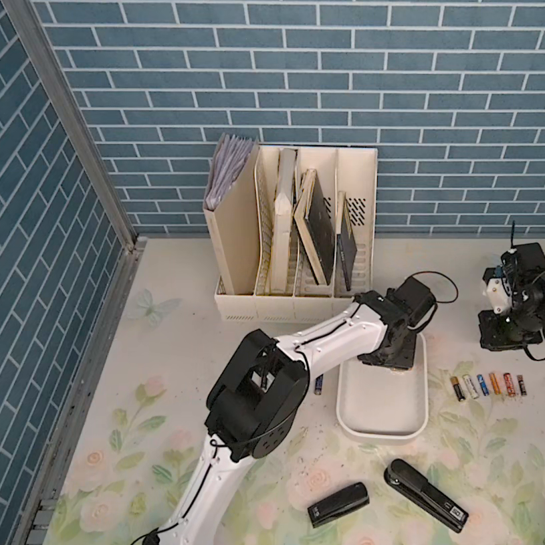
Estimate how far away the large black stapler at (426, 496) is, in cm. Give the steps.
Actual size: about 15.9 cm
Opposite edges: (386, 466), (467, 527)
Size in pixels = sqrt((467 - 386)^2 + (527 - 466)^2) = 101 px
Focal length: about 490 px
Depth = focal length * actual size / size in pixels = 490 * 15.9 / 101 = 77.1 cm
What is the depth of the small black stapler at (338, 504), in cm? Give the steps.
Actual size: about 10.6 cm
Opposite edges: (309, 519), (368, 490)
Size in pixels = sqrt((368 - 309)^2 + (519 - 490)^2) = 66 px
Depth = focal length * actual size / size in pixels = 490 * 10.6 / 66 = 78.7 cm
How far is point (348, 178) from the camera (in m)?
1.072
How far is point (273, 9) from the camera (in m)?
0.855
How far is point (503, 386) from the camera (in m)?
0.973
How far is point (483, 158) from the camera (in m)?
1.090
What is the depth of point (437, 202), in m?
1.195
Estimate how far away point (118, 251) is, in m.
1.251
